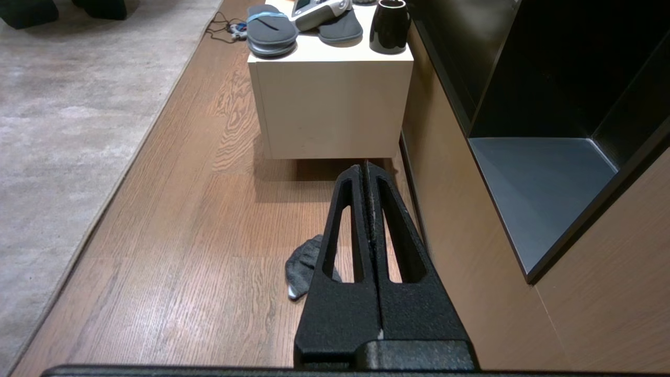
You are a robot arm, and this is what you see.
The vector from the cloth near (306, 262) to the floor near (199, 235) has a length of 323 millimetres.
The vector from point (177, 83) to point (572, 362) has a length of 1573 millimetres.
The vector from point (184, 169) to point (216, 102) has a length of 389 millimetres.
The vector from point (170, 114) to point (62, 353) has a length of 864 millimetres.
